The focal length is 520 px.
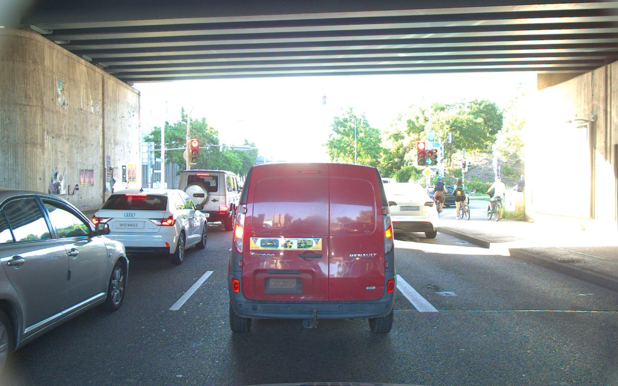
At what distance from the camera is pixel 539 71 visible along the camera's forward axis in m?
18.0

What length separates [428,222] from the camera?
1496 centimetres

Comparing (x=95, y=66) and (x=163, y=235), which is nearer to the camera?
(x=163, y=235)

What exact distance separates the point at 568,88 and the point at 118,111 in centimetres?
1493

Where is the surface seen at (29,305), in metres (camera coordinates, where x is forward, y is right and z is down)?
(4.23, -2.32, 0.89)

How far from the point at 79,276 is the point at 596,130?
1485cm

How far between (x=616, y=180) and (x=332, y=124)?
62952 mm

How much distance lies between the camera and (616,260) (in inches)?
391

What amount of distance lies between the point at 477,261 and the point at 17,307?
894 centimetres

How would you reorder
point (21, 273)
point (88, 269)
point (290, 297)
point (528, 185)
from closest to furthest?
point (21, 273) < point (290, 297) < point (88, 269) < point (528, 185)

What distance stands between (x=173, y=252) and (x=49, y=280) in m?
5.16

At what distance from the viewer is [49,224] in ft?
15.9

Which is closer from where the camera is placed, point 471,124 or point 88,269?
point 88,269

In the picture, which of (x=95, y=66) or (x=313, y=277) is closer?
(x=313, y=277)

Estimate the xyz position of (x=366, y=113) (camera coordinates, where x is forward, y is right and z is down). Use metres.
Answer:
(71.81, 7.18, -10.12)

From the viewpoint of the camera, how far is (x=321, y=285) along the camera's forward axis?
5065mm

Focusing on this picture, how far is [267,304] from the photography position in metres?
4.98

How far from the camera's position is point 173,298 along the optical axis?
7.16 metres

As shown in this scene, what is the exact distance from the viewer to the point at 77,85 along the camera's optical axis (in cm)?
1442

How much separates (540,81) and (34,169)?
16719mm

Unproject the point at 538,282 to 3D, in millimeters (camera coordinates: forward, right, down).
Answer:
(8643, 3731, 1469)

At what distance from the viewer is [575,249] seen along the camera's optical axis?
11.5 meters

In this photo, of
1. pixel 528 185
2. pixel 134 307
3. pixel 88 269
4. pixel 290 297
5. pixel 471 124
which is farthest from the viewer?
pixel 471 124
